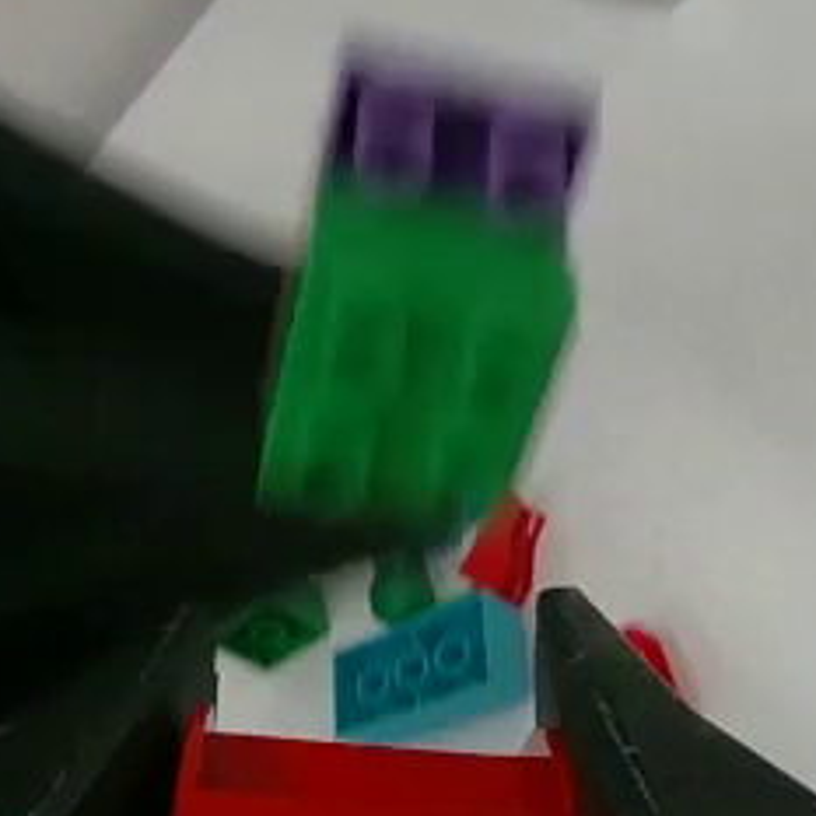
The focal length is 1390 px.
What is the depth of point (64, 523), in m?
0.17
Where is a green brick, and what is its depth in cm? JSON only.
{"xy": [432, 313], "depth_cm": 15.0}
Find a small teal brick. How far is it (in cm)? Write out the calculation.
Position in the image: (439, 670)
Edge pixels: (412, 623), (446, 726)
Size in pixels = sqrt((446 - 412)^2 + (726 - 623)^2) = 108 px
Real size ≈ 3.5 cm
Distance from the camera = focal length * real size / size in pixels = 1390 * 3.5 / 108 = 45.0 cm
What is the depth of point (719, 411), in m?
0.43
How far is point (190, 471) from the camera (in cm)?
17.1
